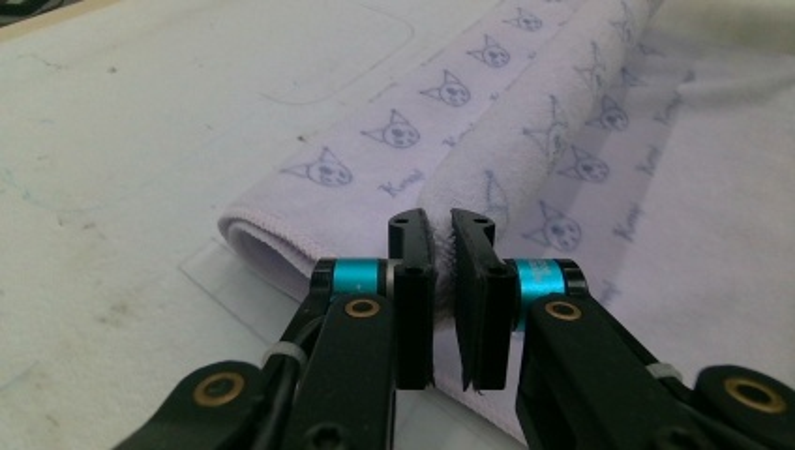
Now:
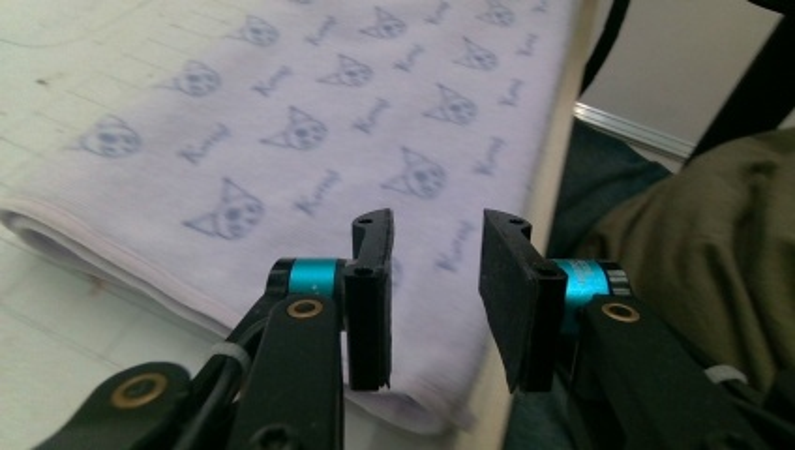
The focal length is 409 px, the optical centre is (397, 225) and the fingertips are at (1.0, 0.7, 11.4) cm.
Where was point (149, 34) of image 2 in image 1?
[377, 94]
